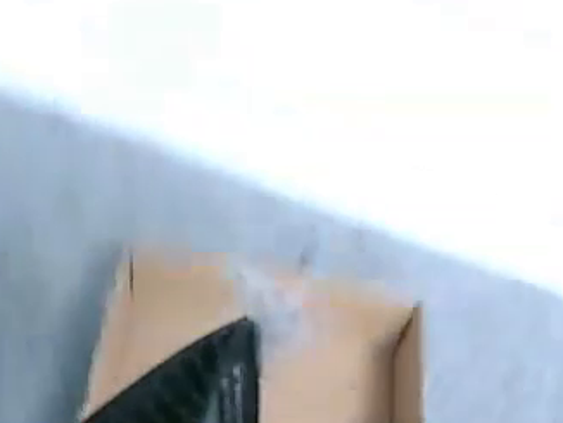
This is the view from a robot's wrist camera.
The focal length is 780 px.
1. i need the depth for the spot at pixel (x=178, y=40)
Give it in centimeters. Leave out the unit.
47.0
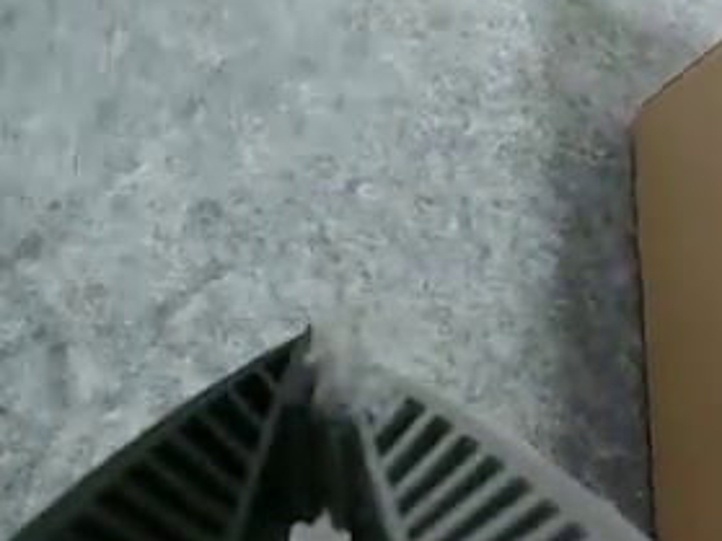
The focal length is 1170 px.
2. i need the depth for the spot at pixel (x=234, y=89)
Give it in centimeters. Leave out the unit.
23.1
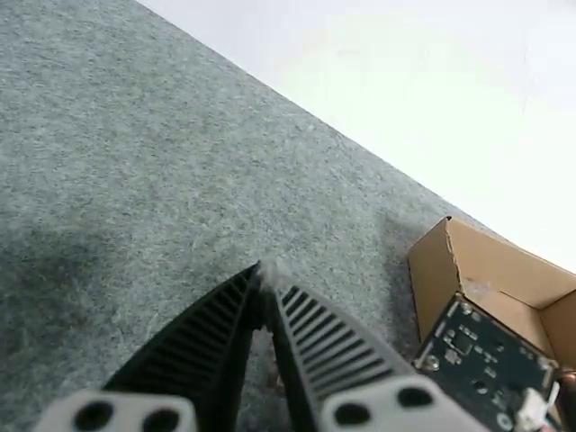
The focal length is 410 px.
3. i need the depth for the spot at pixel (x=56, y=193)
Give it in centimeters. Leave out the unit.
23.4
